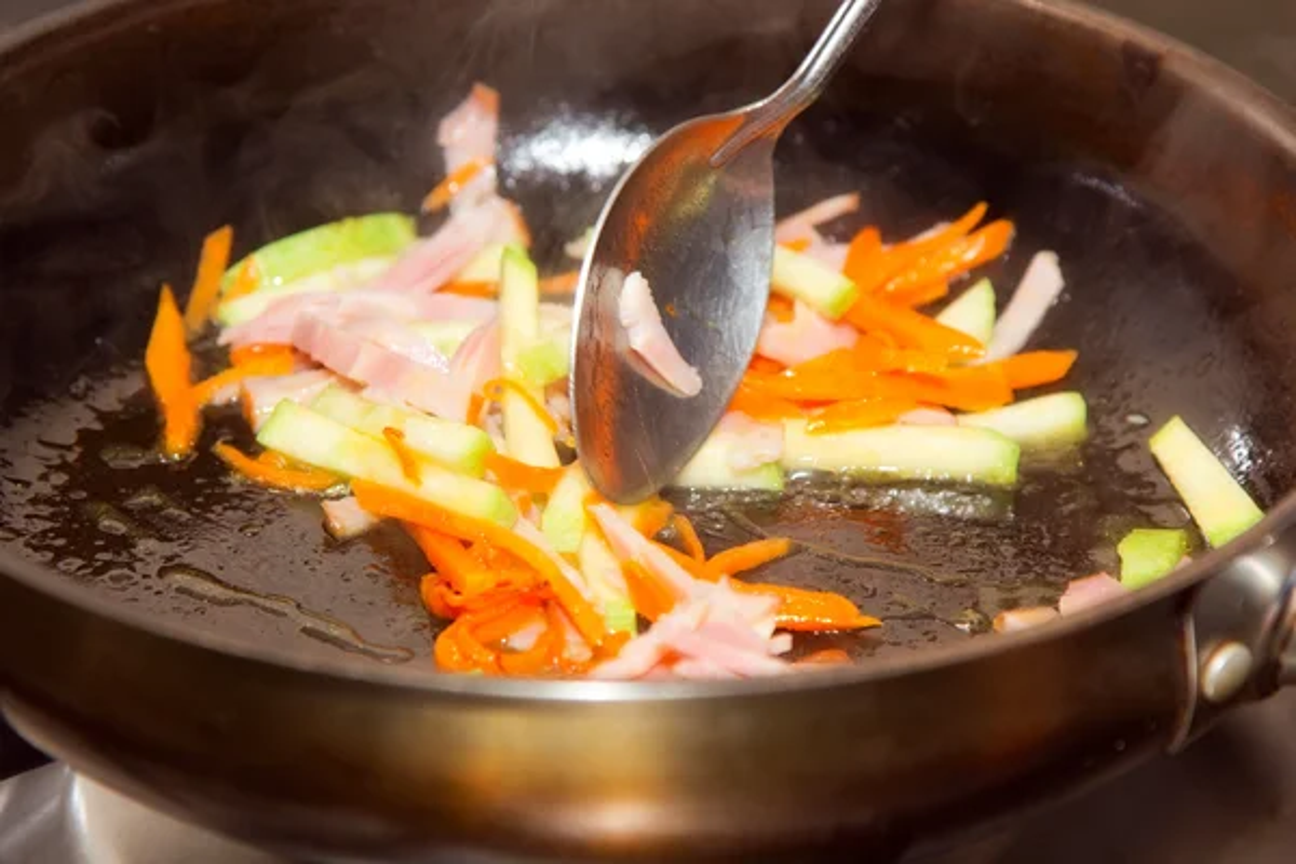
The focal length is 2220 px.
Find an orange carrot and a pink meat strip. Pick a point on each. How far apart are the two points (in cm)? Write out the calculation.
Orange carrot: at (489, 536), depth ≈ 35.8 cm
Pink meat strip: at (355, 307), depth ≈ 40.9 cm
Gap across the image ≈ 4.9 cm
Depth gap = 40.9 - 35.8 = 5.1 cm
Total distance = sqrt(gap across the image^2 + depth gap^2) = sqrt(4.9^2 + 5.1^2) = 7.1 cm
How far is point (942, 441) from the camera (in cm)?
38.5
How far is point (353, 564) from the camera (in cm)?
36.3
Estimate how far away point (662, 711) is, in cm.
27.7
